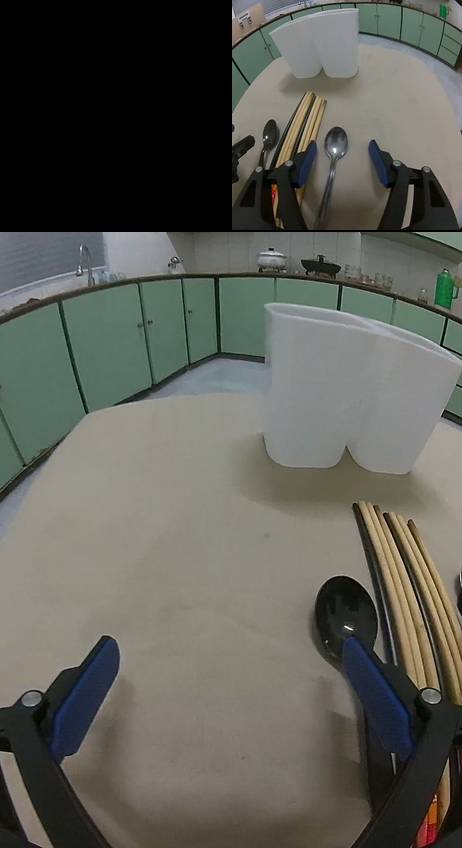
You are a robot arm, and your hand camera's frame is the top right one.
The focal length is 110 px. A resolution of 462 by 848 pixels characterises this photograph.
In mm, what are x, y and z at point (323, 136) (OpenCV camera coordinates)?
(-30, 27, 133)

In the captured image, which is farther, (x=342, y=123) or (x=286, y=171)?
(x=342, y=123)

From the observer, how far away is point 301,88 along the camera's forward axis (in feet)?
0.62

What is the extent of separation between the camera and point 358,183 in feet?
0.32

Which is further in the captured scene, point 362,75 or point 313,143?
point 362,75

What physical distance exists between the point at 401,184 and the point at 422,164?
0.07 metres

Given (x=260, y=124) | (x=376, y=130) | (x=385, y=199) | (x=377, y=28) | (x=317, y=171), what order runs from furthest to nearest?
(x=377, y=28), (x=260, y=124), (x=376, y=130), (x=317, y=171), (x=385, y=199)

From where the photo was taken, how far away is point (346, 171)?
107 millimetres

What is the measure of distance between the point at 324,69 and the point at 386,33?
2131 mm

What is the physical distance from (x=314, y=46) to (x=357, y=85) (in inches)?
3.91

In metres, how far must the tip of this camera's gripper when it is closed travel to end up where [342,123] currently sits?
0.03

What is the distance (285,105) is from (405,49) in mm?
1894

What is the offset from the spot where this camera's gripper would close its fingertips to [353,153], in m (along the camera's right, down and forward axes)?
(0.011, 0.006, -0.011)

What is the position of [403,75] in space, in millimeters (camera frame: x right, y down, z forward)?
(111, -77, 183)

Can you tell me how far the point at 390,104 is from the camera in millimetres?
149

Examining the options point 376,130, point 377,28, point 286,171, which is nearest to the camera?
point 286,171

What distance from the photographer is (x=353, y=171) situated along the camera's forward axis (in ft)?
0.35

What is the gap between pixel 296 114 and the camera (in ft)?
0.50

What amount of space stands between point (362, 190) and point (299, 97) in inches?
6.75

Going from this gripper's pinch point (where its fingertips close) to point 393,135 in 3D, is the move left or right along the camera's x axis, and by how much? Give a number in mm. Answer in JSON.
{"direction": "right", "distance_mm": 62}

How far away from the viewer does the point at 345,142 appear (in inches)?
4.70

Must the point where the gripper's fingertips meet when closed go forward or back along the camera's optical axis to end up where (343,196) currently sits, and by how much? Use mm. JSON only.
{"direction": "back", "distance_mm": 37}

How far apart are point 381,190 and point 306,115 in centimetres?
14.0

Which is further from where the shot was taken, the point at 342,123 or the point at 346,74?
the point at 346,74

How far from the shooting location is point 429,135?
4.59 inches

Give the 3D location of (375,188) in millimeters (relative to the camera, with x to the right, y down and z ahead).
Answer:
(31, 78, 93)

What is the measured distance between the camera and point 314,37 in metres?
0.13
